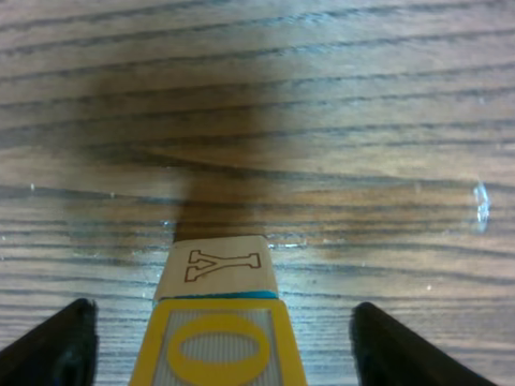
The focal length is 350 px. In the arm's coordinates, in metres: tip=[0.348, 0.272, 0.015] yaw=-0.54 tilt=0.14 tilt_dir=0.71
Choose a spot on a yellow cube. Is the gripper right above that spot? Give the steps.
Yellow cube: pixel (219, 341)
Spot straight below the gripper: (231, 278)
Offset right in the picture: about -0.003 m
Offset up in the picture: about 0.013 m (measured parallel to the ground, though from here the point appears below the landing spot)
Picture right, in the arm's axes = (cos(yaw), sin(yaw)) = (cos(-0.54), sin(-0.54)) = (0.858, -0.514)
Picture up, in the arm's axes = (-sin(yaw), cos(yaw)) = (0.514, 0.858)
Move = offset right * picture right + offset up * picture up = -0.003 * (0.858, -0.514) + 0.013 * (0.514, 0.858) = (0.004, 0.013) m
New position = tip + move = (0.348, 0.272) + (0.004, 0.013) = (0.352, 0.285) m
Distance to move = sqrt(0.004^2 + 0.013^2) = 0.014 m
Lined up (within 0.02 m)? 0.014 < 0.02, so yes
